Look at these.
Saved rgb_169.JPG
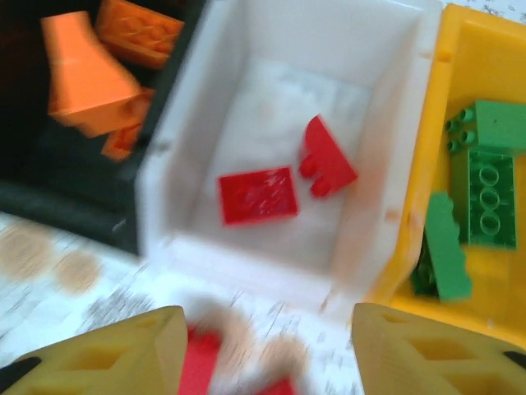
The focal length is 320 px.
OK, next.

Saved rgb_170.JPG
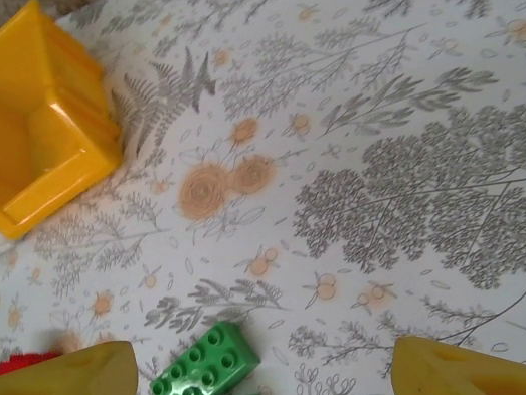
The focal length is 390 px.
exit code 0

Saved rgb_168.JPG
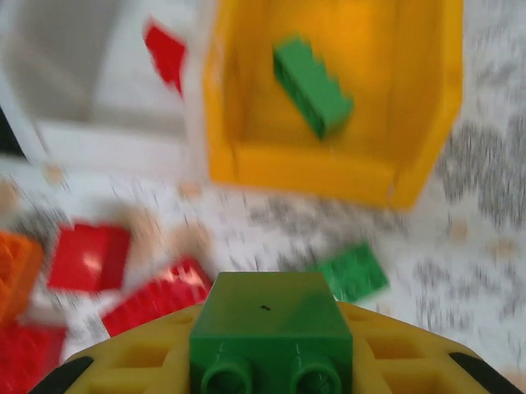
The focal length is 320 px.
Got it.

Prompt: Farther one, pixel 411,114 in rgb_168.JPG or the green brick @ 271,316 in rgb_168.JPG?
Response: pixel 411,114 in rgb_168.JPG

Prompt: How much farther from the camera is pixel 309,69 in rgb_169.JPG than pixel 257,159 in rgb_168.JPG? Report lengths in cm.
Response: 6.6 centimeters

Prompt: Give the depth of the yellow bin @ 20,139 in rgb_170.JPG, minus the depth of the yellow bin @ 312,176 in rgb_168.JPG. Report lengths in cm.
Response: 21.9 centimeters

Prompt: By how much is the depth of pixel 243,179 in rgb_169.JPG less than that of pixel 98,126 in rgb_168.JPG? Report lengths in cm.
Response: 3.7 centimeters

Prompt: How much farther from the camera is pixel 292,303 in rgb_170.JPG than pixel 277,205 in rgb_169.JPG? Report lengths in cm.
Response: 4.2 centimeters

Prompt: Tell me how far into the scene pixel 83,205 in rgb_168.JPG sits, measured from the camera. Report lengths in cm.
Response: 22.7 centimeters

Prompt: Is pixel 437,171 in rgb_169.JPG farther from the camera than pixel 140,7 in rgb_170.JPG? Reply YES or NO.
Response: NO

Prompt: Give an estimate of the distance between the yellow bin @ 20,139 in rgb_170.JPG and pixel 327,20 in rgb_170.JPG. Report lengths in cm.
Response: 32.4 centimeters

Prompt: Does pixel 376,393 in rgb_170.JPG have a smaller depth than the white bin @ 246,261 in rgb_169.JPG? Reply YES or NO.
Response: NO

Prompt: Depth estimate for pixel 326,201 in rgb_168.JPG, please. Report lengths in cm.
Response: 21.7 centimeters

